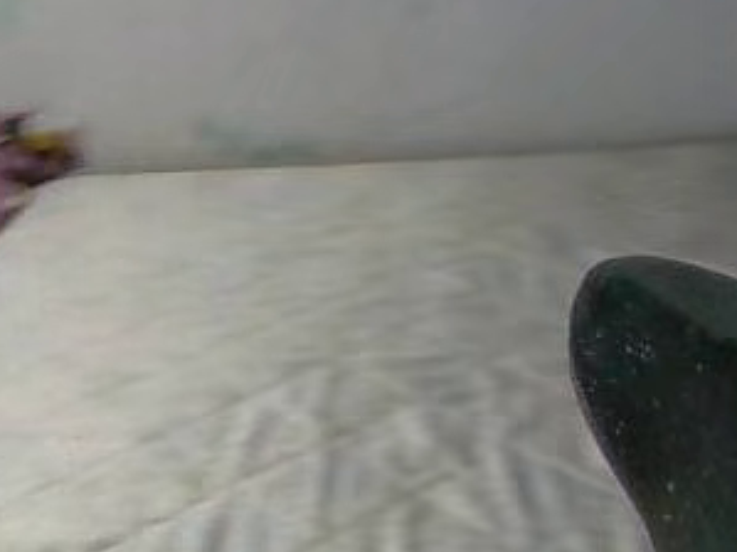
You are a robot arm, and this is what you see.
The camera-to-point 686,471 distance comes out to 9.0 cm.
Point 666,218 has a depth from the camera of 114.8 cm.
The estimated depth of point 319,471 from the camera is 77.2 cm.
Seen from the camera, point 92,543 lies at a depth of 70.4 cm.
